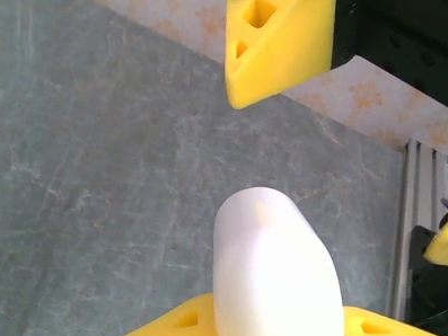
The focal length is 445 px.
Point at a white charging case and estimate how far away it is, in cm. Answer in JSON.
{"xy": [268, 275], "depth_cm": 6.8}
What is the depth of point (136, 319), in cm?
37.2
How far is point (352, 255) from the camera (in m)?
0.51
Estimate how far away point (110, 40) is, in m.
0.65
